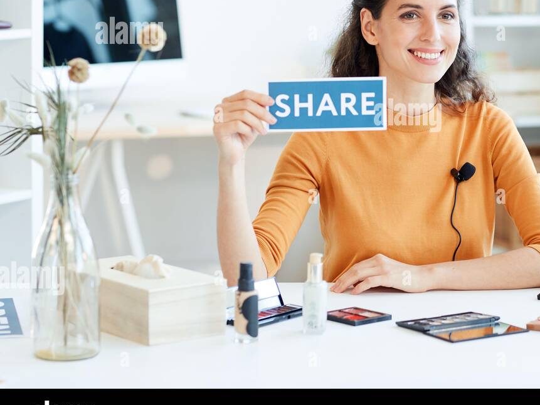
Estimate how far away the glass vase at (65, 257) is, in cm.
140.7
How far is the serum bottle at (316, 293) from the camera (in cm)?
152.8
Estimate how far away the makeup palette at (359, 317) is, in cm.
161.5
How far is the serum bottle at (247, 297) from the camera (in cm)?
148.3
